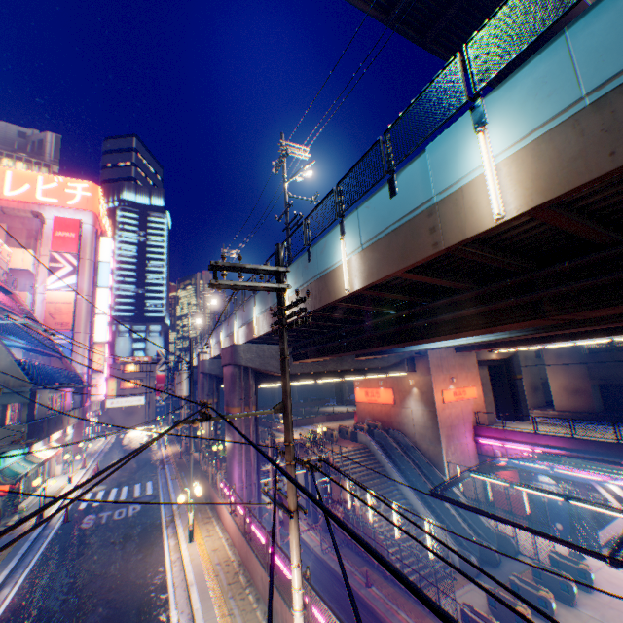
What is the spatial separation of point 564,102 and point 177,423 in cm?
763

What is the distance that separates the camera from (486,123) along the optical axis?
5965 mm

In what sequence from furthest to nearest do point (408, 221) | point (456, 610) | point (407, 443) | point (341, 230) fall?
point (407, 443), point (456, 610), point (341, 230), point (408, 221)

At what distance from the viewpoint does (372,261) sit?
9070mm

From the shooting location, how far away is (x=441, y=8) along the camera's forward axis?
16062 millimetres

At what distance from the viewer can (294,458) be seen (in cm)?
665

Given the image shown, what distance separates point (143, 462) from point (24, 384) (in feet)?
54.8

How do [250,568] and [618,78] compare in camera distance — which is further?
[250,568]

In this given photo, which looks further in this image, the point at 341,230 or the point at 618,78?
the point at 341,230

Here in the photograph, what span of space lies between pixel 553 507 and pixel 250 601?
78.5 ft

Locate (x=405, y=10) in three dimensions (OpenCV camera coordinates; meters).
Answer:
(4.82, -15.46, 15.98)

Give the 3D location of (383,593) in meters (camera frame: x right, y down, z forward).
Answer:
(4.21, 16.58, 18.33)

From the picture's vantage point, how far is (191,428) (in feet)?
69.1

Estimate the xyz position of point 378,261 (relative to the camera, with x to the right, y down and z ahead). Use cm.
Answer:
(189, -142, 884)

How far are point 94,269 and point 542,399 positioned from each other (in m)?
63.6

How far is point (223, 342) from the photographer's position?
27547 mm

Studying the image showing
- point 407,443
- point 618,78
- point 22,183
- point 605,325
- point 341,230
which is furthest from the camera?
point 22,183

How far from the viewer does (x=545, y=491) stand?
1398cm

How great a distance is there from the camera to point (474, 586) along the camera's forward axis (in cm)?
1828

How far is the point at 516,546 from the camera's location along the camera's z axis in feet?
68.3

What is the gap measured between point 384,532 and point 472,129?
73.9 ft

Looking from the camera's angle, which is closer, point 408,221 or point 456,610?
point 408,221

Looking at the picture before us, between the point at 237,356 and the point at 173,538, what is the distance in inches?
392
